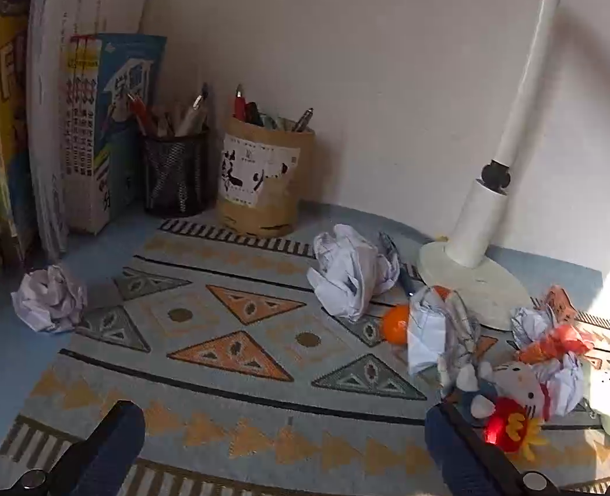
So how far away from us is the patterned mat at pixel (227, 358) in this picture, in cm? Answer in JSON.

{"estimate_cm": 23.3}

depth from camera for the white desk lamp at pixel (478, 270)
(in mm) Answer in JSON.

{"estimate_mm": 406}

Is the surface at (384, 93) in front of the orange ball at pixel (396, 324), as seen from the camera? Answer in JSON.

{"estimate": false}

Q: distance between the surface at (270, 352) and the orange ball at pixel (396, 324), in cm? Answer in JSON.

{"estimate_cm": 9.8}

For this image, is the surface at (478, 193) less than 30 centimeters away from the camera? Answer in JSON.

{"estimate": false}

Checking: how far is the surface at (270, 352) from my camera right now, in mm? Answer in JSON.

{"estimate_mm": 247}

